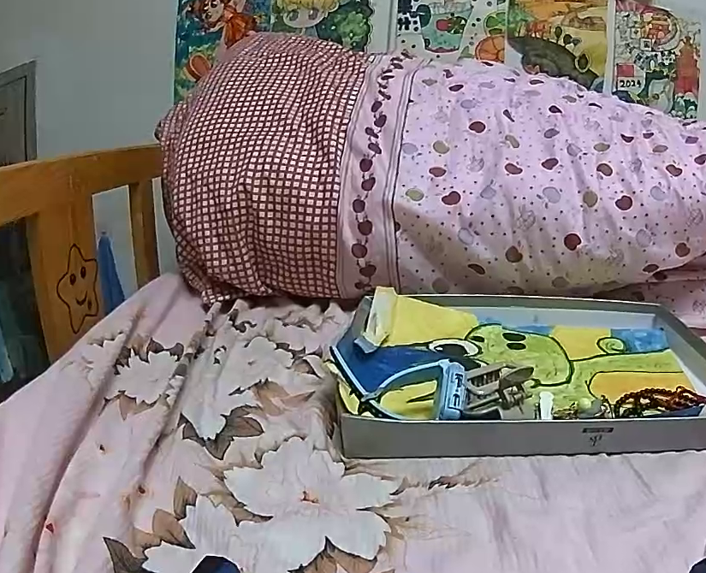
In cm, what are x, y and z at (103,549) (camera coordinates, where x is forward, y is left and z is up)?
(24.8, 14.9, -13.5)

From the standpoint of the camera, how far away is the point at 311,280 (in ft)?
2.041

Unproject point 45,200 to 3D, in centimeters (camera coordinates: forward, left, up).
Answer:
(48.9, 32.8, 10.9)

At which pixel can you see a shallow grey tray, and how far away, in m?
(560,438), 0.332 m

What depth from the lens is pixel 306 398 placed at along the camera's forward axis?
0.423 m

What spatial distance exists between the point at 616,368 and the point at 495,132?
307 millimetres

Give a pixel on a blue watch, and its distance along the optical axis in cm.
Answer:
(451, 386), 35.6 cm

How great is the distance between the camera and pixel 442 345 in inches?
20.63

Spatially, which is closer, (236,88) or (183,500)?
(183,500)

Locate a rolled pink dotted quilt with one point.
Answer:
(542,194)

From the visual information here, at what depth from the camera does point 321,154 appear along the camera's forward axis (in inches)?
23.61

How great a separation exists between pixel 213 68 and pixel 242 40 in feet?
0.278

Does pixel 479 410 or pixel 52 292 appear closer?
pixel 479 410

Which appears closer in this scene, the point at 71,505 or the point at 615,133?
the point at 71,505

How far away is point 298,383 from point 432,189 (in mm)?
257

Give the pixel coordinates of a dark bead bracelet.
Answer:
(662,399)

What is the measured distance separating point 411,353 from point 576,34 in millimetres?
1059

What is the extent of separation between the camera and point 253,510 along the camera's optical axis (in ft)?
0.961

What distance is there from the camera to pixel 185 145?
2.137 ft

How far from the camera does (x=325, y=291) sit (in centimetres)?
62.7

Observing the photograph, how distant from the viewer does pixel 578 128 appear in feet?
1.904
